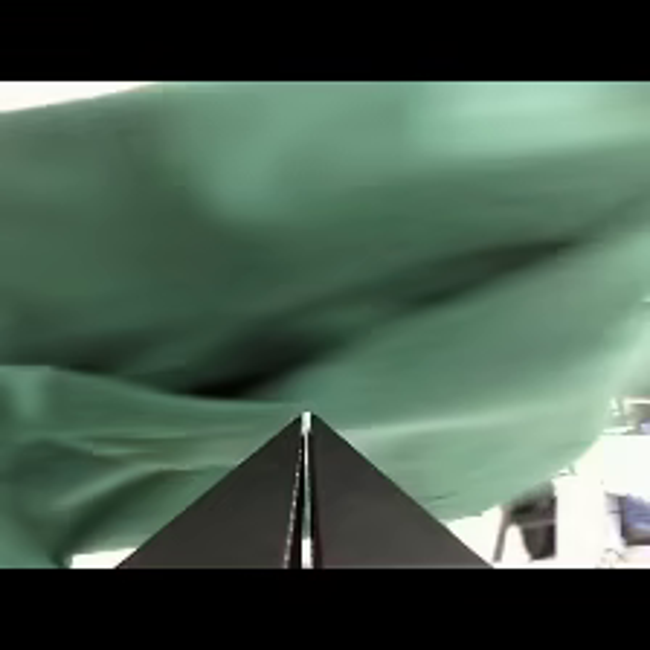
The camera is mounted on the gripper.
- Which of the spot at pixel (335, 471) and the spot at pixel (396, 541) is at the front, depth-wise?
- the spot at pixel (396, 541)
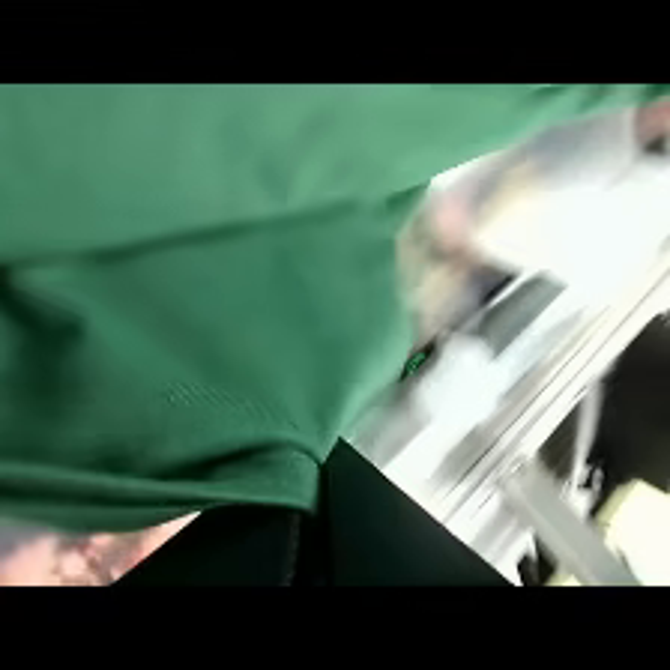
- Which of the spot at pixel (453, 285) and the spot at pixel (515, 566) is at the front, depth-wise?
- the spot at pixel (453, 285)
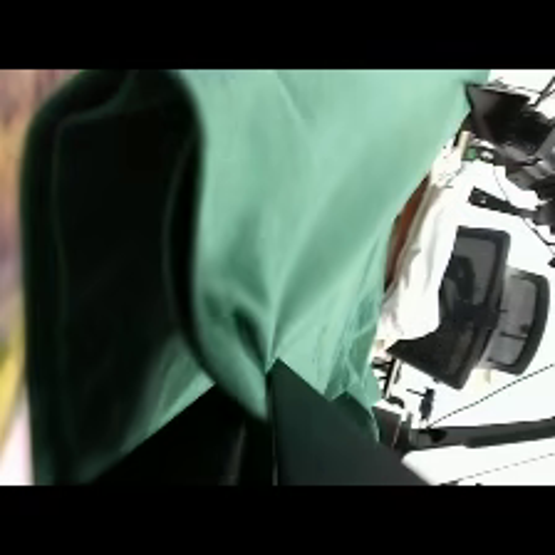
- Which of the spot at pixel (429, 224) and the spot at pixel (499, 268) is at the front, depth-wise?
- the spot at pixel (429, 224)
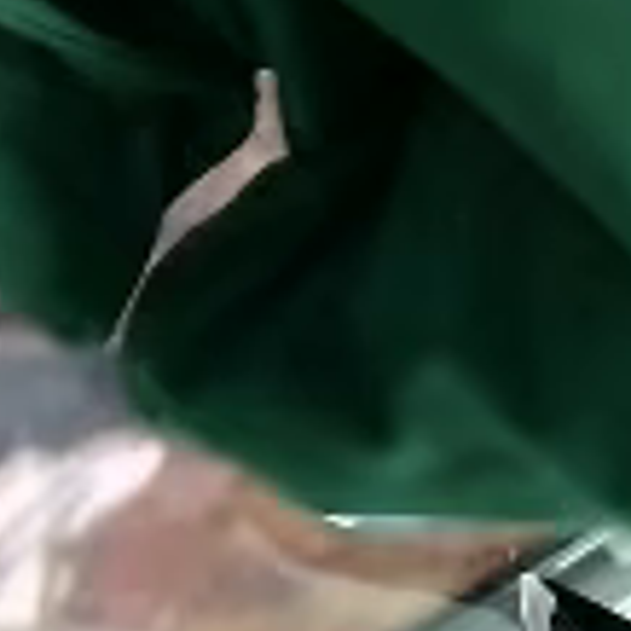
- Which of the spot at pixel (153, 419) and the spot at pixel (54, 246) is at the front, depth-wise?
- the spot at pixel (54, 246)
